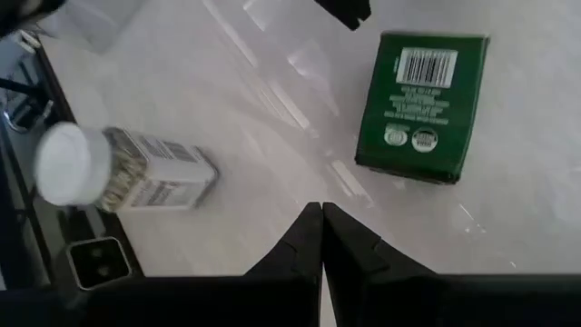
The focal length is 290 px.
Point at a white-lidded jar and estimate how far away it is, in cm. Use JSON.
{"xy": [120, 169], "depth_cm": 16.0}
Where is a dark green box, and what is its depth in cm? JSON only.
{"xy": [424, 90], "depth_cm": 16.4}
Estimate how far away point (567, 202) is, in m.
0.158
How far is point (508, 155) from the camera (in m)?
0.171
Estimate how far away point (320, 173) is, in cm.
21.4
